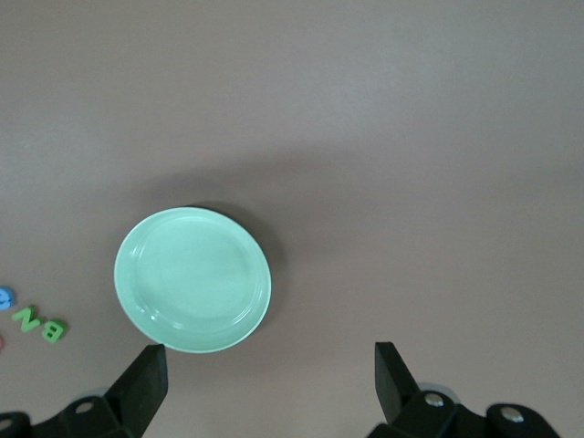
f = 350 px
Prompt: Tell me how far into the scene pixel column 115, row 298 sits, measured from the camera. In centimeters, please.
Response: 47.9 cm

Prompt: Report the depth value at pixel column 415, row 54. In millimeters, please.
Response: 388 mm

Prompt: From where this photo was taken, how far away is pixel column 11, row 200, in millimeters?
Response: 448 mm

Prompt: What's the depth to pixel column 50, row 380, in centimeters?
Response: 51.9 cm

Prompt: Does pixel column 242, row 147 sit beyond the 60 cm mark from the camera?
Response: no

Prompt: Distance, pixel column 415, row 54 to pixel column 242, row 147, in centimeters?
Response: 22.1 cm

